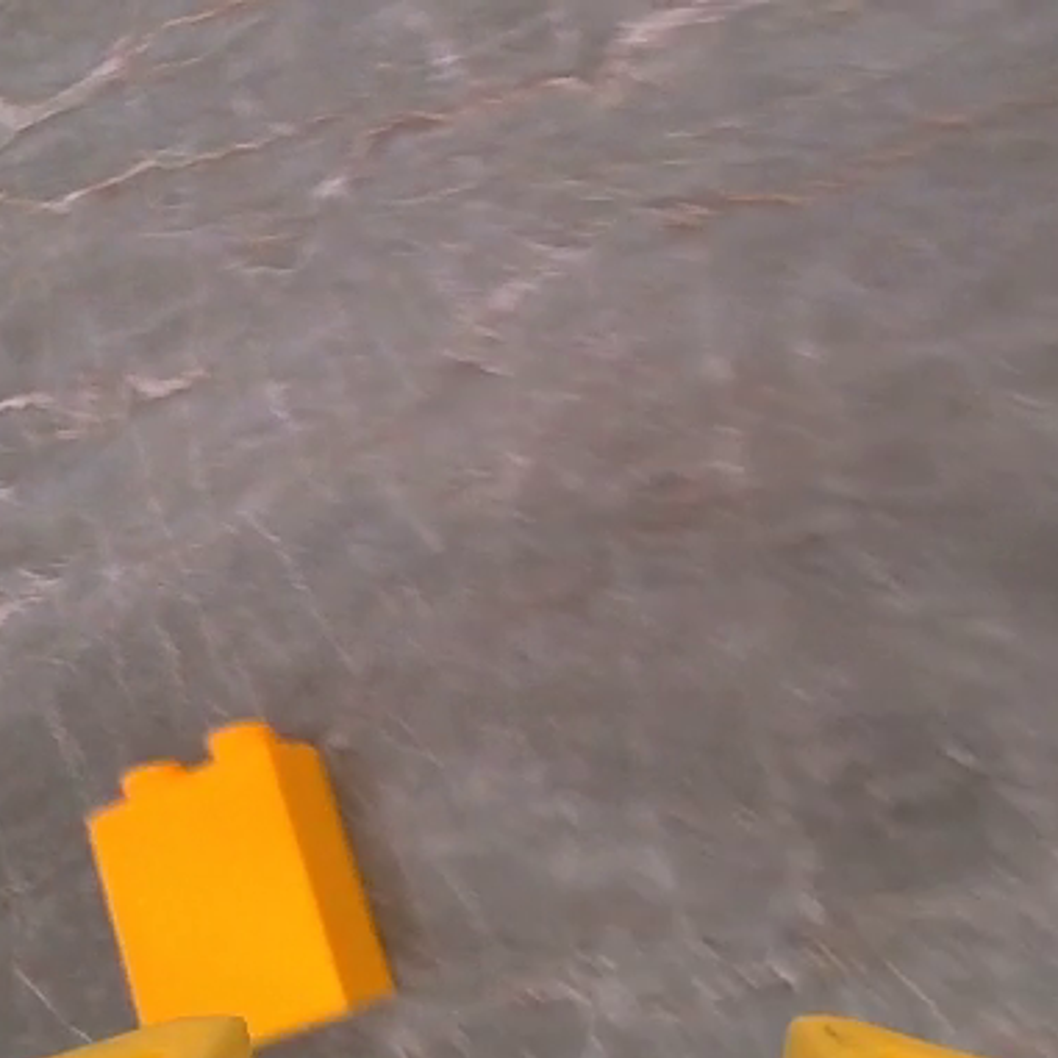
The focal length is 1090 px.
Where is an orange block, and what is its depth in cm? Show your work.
Position in the image: (242, 884)
Edge pixels: (192, 764), (278, 1037)
Size in pixels = sqrt((278 - 192)**2 + (1037 - 764)**2) = 286 px
Physical size ~ 3.9 cm
Distance from the camera = focal length * physical size / size in pixels = 1090 * 3.9 / 286 = 14.9 cm
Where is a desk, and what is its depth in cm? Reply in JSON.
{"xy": [726, 417], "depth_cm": 15.1}
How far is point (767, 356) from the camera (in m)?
0.150
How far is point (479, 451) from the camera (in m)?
0.162
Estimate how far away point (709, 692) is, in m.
0.147
